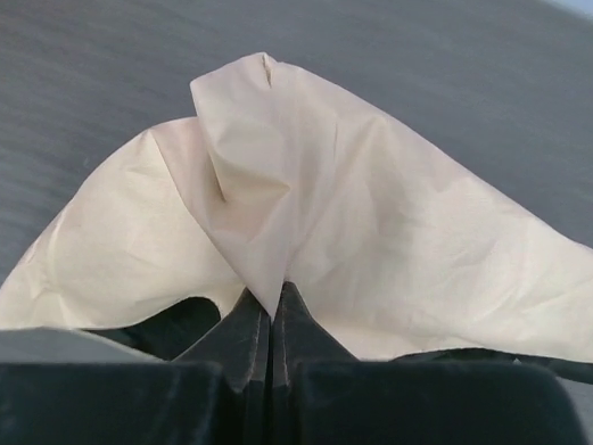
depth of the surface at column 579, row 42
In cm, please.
The depth is 39.5 centimetres.

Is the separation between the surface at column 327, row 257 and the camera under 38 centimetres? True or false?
True

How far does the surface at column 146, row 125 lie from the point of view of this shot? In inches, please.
13.5 inches, roughly.

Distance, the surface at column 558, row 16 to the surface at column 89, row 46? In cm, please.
That's roughly 39.1 centimetres.

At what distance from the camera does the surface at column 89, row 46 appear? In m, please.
About 0.340 metres from the camera.

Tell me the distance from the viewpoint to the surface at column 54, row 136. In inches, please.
Its depth is about 13.1 inches.

